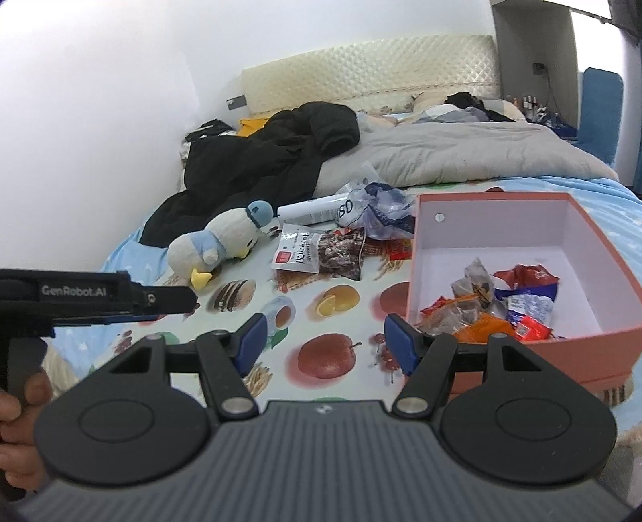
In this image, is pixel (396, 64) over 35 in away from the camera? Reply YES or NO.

YES

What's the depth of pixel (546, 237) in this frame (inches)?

18.0

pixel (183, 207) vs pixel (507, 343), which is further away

pixel (183, 207)

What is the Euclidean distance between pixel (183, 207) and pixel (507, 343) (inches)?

37.3

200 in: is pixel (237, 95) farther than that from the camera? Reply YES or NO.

NO

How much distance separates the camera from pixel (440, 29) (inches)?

58.7

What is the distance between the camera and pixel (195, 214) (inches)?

33.4

